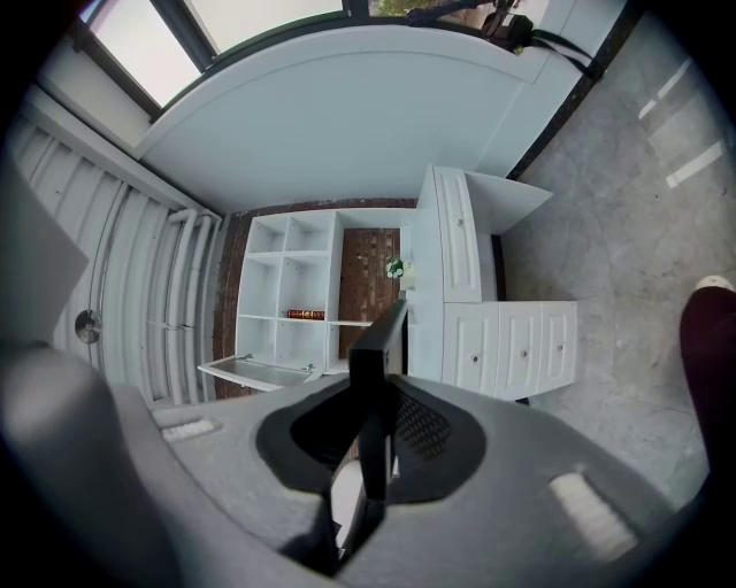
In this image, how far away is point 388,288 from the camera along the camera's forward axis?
1330 millimetres

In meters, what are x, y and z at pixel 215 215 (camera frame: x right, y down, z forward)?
(-1.561, -0.776, 1.335)

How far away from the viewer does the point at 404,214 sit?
3.689 ft

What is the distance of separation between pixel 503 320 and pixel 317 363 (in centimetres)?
105.3

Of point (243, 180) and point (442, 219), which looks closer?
point (442, 219)

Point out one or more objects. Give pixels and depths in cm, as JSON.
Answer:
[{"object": "red book", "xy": [305, 315], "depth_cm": 109.6}]

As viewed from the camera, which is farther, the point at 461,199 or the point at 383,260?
the point at 383,260

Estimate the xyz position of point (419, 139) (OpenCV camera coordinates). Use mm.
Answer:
(292, -910, 823)

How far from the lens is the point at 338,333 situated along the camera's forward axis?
122.4 cm

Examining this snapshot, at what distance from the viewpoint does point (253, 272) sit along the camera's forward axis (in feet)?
3.932

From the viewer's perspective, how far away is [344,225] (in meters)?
1.303

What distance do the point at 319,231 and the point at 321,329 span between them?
0.783 meters

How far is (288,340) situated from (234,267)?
1043 mm

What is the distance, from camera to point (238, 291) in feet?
4.738

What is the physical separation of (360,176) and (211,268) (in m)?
1.787

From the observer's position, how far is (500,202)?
33.49 inches

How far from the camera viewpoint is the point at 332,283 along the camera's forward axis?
112.2cm

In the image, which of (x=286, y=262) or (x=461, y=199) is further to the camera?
(x=286, y=262)
